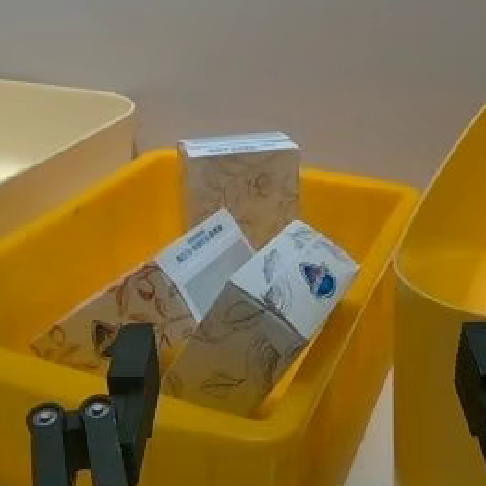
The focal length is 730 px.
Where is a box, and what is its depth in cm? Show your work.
Location: (276, 302)
Endpoints: (220, 295), (296, 353)
Size in pixels = sqrt((296 - 220)^2 + (353 - 295)^2) = 96 px
Actual size: about 3.3 cm
Depth = focal length * actual size / size in pixels = 730 * 3.3 / 96 = 25.1 cm
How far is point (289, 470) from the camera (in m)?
0.238
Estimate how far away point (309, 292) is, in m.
0.261
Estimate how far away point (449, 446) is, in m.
0.231
